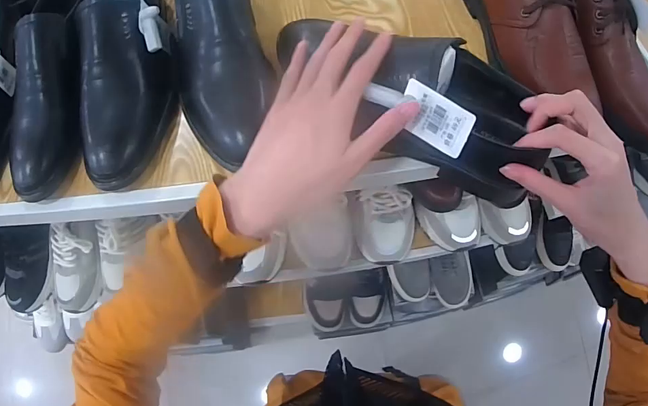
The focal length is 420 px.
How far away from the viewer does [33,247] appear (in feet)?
2.098

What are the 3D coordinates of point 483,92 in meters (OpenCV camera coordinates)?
(0.142, -0.094, 0.343)

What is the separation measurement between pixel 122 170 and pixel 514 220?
612mm

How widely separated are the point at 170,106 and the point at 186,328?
0.212 metres

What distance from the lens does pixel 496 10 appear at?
1.276 feet

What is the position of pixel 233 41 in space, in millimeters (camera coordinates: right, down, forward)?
(-83, -144, 354)

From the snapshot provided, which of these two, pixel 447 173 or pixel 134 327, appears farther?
pixel 447 173

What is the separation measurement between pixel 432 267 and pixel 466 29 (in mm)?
636

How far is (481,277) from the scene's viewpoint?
1.183 meters

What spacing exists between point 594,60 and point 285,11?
0.354 m

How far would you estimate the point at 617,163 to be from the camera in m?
0.242

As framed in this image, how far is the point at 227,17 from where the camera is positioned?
0.350 meters

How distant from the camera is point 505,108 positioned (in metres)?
0.333

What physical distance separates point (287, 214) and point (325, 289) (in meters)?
0.763

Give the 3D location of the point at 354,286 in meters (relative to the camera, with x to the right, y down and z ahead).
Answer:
(0.073, 0.205, 1.009)

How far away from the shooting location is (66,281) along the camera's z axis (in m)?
0.634

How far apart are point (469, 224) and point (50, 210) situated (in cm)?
60.0

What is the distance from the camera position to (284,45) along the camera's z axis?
1.262 ft

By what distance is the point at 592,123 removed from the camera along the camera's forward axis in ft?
0.846
